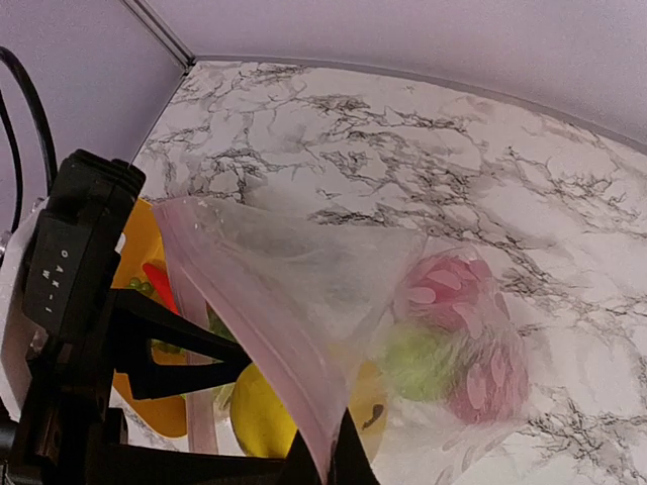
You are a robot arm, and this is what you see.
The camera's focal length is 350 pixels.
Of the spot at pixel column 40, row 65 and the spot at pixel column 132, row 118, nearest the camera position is the spot at pixel column 40, row 65.
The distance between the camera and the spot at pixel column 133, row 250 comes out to four hundred ninety-eight millimetres.
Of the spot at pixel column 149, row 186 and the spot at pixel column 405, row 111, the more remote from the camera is the spot at pixel column 149, row 186.
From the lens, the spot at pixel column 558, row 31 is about two hundred eighty-two millimetres away.
